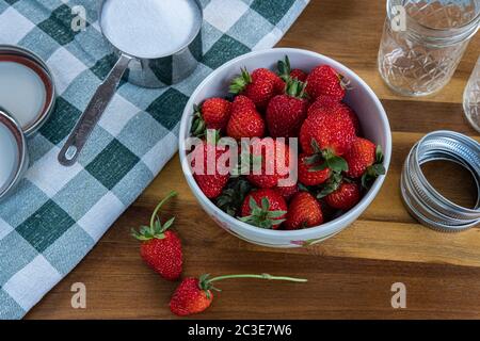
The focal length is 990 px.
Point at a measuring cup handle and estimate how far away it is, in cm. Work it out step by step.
Location: (93, 113)
Edges: (62, 164), (127, 55)
Apparent size = √((127 − 62)² + (164 − 55)²) = 127 px
Real size ≈ 10.8 cm
Depth = focal length × real size / apparent size = 990 × 10.8 / 127 = 84.2 cm
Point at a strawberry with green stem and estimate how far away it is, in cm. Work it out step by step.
Location: (204, 289)
Edges: (170, 302), (305, 279)
Apparent size = √((305 − 170)² + (302 − 279)²) = 137 px
Real size ≈ 10.9 cm
Depth = focal length × real size / apparent size = 990 × 10.9 / 137 = 78.8 cm
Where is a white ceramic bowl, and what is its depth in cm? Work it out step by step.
Location: (352, 99)
Edges: (271, 246), (305, 50)
Apparent size = √((305 − 271)² + (246 − 50)²) = 199 px
Real size ≈ 16.1 cm
Depth = focal length × real size / apparent size = 990 × 16.1 / 199 = 80.1 cm
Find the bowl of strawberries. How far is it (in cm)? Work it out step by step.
Location: (284, 146)
Edges: (179, 140), (390, 152)
Apparent size = √((390 − 179)² + (152 − 140)²) = 211 px
Real size ≈ 16.5 cm
Depth = focal length × real size / apparent size = 990 × 16.5 / 211 = 77.4 cm
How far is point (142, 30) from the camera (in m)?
0.866
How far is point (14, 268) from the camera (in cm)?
81.1
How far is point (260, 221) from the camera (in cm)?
75.5
